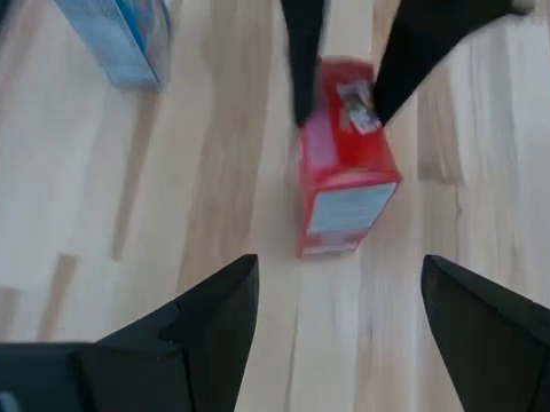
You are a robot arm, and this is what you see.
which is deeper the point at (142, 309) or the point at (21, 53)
The point at (21, 53) sits farther back.
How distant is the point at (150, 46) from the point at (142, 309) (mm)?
Close to 200mm.
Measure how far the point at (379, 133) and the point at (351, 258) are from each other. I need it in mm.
Looks like 135mm.
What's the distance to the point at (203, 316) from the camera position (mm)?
Around 68mm.
